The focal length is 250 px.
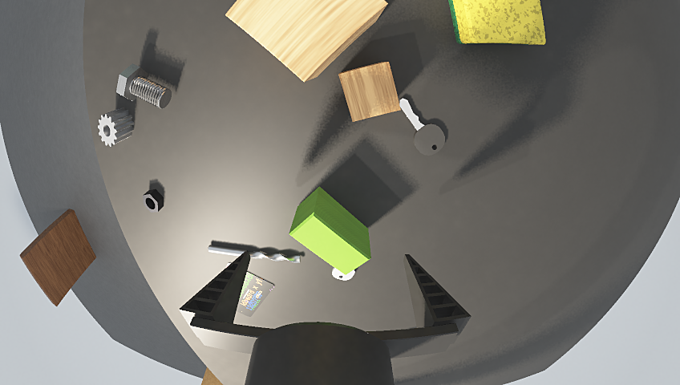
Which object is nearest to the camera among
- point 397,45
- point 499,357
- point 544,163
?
point 397,45

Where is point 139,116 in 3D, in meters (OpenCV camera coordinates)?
(-0.171, -0.064, 0.160)

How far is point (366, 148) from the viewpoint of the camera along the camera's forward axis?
0.17 m

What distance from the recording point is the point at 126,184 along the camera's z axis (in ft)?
0.63

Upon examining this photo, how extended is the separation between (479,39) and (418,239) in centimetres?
16.3

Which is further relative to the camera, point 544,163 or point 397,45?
point 544,163

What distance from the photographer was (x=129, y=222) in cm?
21.7

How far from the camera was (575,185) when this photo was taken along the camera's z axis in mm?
178

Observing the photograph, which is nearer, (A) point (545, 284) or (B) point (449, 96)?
(B) point (449, 96)

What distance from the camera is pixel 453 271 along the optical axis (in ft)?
0.75

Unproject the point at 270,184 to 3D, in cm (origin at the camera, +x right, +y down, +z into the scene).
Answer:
(-5.3, -0.6, 18.8)

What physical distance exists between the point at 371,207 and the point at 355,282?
89 millimetres

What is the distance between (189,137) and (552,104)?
29.2cm

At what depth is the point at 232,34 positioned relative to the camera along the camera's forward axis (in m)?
0.13

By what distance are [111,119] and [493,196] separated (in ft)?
1.06

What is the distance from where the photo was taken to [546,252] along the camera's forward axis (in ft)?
0.72

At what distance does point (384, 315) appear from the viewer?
26.7 cm
